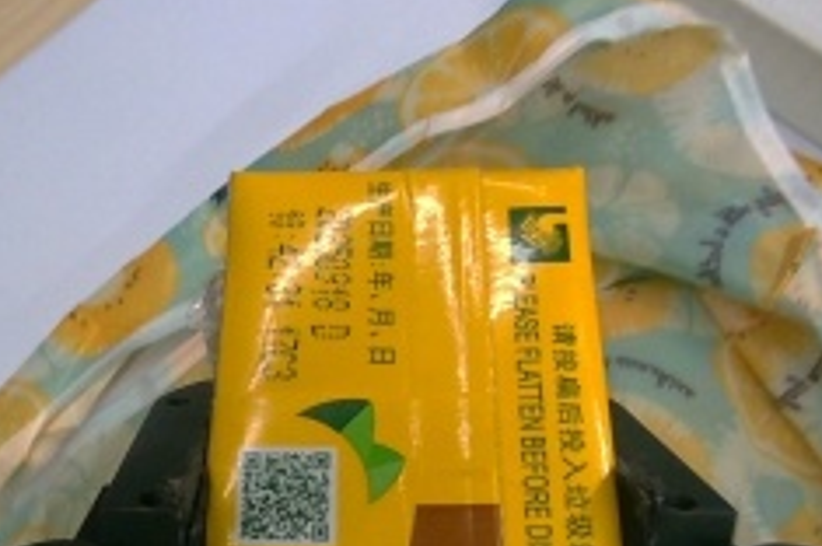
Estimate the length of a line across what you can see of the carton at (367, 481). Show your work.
Actual size ≈ 4.3 cm
Opposite edges: (211, 481), (613, 481)
Size in the image = 613 − 211 = 402 px
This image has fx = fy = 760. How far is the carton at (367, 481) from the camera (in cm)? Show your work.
Distance from the camera = focal length × actual size / size in the image = 760 × 4.3 / 402 = 8.1 cm
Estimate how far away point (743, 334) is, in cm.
20.0
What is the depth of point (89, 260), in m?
0.273
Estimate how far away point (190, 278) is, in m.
0.235
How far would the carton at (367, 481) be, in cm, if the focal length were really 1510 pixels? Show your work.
Distance from the camera = focal length × actual size / size in the image = 1510 × 4.3 / 402 = 16.2 cm
